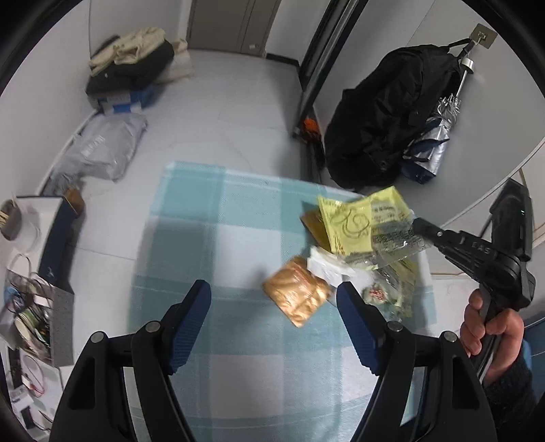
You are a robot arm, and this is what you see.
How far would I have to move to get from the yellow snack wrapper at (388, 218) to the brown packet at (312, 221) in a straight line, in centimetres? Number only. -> 9.6
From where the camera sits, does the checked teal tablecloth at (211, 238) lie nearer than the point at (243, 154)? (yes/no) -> yes
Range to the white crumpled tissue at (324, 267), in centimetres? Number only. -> 21.6
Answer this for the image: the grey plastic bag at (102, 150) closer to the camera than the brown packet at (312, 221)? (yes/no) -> no
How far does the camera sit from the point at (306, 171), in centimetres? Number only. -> 91.8
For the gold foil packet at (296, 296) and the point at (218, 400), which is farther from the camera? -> gold foil packet at (296, 296)
